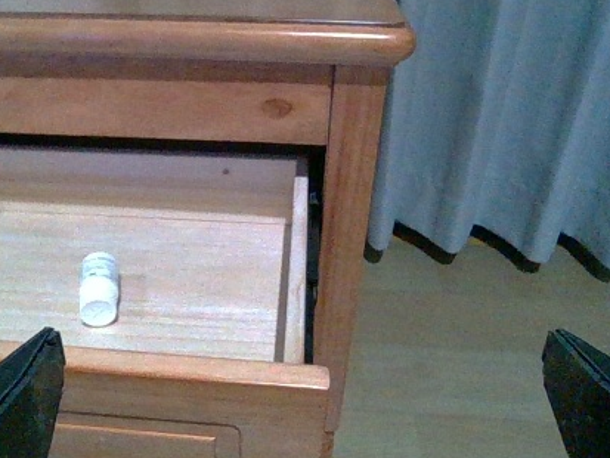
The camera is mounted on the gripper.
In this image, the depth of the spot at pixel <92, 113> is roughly 44 cm.
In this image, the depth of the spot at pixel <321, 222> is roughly 50 cm.
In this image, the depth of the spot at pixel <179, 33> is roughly 39 cm.
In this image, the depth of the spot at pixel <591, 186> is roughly 101 cm.
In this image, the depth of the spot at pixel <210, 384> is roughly 25 cm.
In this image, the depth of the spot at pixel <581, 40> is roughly 85 cm.
